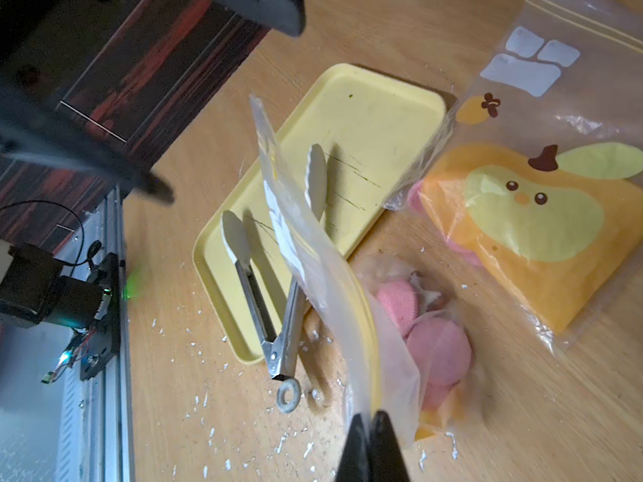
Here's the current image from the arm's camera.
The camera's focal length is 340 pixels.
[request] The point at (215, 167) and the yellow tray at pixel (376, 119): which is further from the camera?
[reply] The point at (215, 167) is the farther one.
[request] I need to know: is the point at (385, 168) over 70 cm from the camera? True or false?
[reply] False.
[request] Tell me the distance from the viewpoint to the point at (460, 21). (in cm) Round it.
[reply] Depth: 34 cm.
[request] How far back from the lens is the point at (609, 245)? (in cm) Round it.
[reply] Maybe 17 cm.
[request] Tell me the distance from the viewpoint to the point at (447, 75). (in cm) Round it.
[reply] Depth: 32 cm.
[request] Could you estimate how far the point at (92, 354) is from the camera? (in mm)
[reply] About 515 mm.
